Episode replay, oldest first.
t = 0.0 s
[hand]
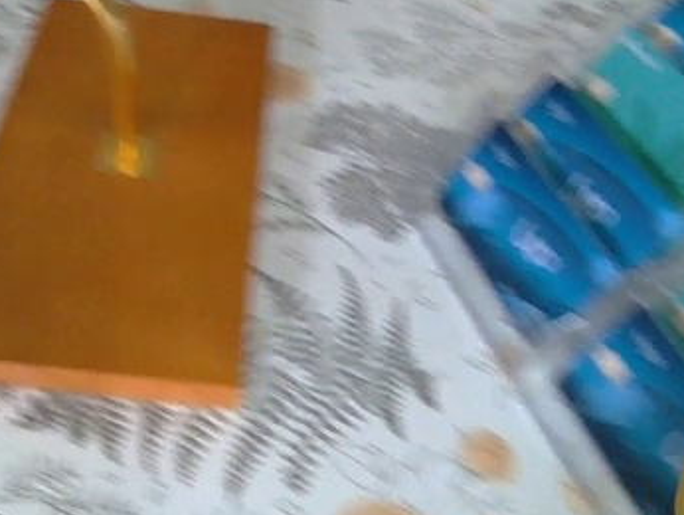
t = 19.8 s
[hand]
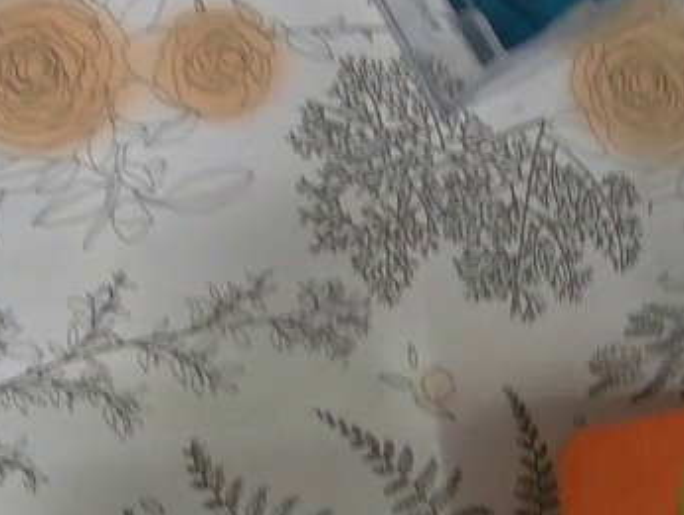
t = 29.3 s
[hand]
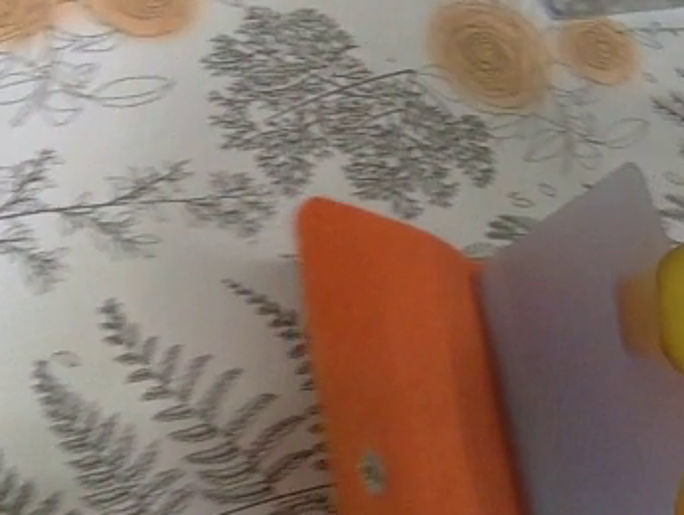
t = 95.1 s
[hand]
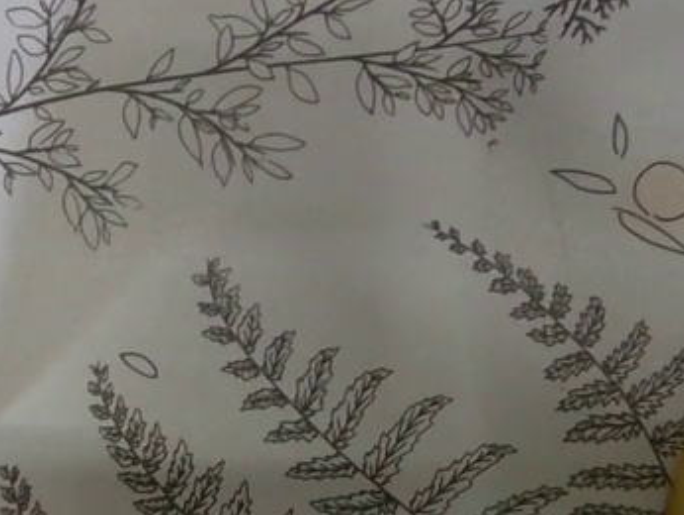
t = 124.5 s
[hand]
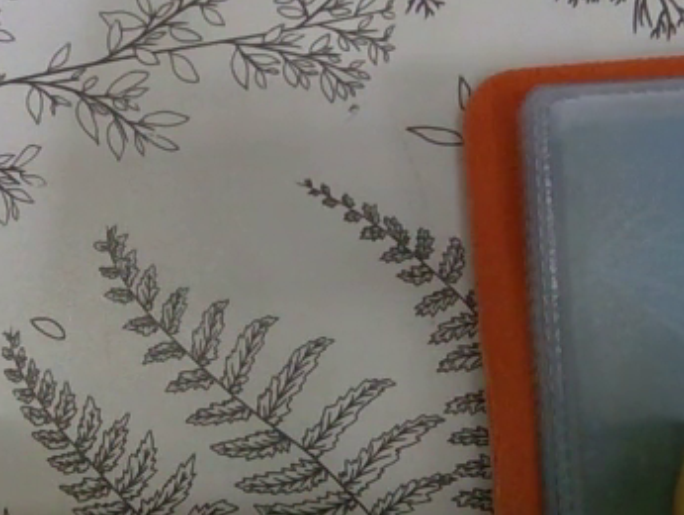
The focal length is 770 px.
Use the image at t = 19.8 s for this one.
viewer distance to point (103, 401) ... 16.7 cm
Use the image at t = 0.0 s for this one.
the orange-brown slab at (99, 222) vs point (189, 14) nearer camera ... the orange-brown slab at (99, 222)
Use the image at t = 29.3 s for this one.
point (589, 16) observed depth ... 25.9 cm
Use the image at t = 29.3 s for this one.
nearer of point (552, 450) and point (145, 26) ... point (552, 450)
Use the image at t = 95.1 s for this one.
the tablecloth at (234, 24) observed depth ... 9.4 cm
